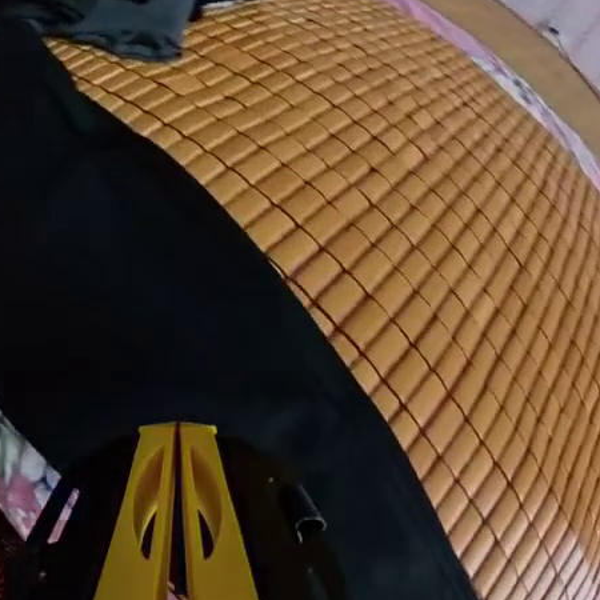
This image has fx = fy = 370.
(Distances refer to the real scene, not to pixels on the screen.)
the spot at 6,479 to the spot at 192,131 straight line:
32.3 cm.
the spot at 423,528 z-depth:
23.6 cm.
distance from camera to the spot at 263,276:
26.1 cm.
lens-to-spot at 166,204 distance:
26.2 cm.
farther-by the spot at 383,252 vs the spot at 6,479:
15.3 cm.
